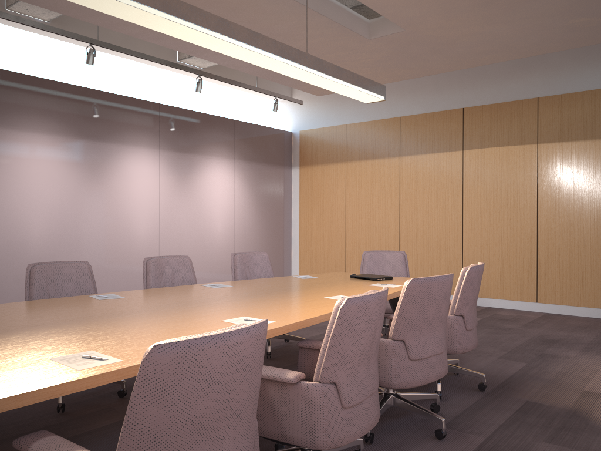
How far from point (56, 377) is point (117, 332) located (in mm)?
702

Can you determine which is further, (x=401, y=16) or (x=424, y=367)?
(x=401, y=16)

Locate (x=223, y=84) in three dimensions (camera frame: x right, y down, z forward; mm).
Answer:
(-1349, -2477, 9170)

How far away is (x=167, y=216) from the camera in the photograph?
7.92 meters

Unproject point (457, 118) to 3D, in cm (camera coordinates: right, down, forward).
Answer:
(245, -166, 811)

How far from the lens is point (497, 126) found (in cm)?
772

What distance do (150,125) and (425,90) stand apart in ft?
14.4

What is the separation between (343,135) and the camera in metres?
9.45

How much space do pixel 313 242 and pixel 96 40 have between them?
544cm

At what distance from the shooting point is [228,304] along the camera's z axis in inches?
126

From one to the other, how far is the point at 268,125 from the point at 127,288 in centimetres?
438

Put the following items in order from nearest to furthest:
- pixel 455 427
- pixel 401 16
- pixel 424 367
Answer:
pixel 424 367
pixel 455 427
pixel 401 16

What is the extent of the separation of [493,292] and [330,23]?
16.0 ft

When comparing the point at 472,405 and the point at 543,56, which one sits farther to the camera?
the point at 543,56

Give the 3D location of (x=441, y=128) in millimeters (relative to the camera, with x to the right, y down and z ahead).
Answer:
(2238, -1537, 8286)

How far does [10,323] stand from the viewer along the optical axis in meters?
2.60

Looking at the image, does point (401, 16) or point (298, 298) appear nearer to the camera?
point (298, 298)

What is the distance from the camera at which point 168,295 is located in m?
3.59

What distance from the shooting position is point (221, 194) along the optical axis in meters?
8.78

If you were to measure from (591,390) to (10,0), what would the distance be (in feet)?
23.2

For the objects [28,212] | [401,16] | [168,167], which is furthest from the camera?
[168,167]

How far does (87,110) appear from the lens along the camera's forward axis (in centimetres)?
690

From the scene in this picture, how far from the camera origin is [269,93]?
7.79m
